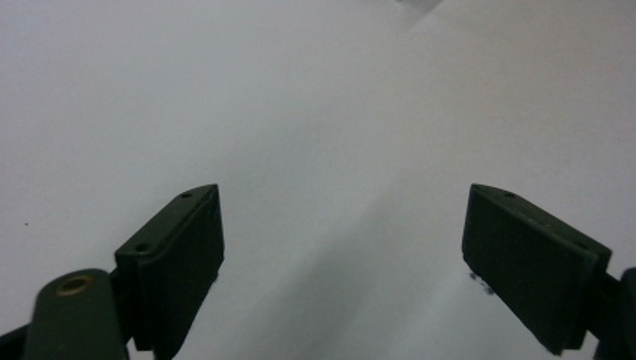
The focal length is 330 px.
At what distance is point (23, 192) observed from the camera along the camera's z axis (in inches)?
6.86

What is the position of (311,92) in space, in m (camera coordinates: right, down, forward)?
(-0.004, -0.053, 0.195)

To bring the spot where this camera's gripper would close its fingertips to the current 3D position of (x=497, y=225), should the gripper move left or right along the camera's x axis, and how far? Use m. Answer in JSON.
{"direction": "right", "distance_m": 0.038}

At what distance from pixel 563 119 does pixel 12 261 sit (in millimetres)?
291

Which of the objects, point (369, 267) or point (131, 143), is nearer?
point (369, 267)

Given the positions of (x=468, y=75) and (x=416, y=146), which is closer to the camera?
(x=416, y=146)

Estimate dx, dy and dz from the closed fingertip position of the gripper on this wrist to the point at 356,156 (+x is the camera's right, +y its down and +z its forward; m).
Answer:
(0.011, -0.020, 0.059)

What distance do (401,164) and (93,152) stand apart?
172 millimetres

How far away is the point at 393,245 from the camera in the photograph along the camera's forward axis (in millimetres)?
150

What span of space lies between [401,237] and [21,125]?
0.759 ft

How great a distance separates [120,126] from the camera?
0.19 meters

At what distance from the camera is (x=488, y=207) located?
0.290ft

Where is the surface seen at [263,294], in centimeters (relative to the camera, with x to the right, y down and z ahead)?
(-2.4, 5.0, 14.2)

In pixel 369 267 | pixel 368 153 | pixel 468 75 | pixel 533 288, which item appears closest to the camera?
pixel 533 288

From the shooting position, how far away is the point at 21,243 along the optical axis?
0.16 meters

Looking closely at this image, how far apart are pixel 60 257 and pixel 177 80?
0.12 meters

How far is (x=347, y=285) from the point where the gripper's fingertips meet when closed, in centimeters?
4.8

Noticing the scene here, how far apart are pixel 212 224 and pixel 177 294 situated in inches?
0.97

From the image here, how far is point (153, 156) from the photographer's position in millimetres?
180

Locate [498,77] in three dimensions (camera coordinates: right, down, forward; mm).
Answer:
(107, -61, 192)

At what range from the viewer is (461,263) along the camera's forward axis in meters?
0.14

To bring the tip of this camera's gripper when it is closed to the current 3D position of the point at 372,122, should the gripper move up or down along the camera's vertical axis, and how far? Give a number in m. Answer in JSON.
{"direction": "up", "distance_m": 0.040}

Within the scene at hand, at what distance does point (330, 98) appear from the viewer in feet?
0.63

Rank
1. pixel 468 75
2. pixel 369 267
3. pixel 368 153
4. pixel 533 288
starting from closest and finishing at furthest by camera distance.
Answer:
pixel 533 288 < pixel 369 267 < pixel 368 153 < pixel 468 75

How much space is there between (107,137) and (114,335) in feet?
0.57

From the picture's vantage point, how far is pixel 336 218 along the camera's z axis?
157 mm

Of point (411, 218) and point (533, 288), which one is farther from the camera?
point (411, 218)
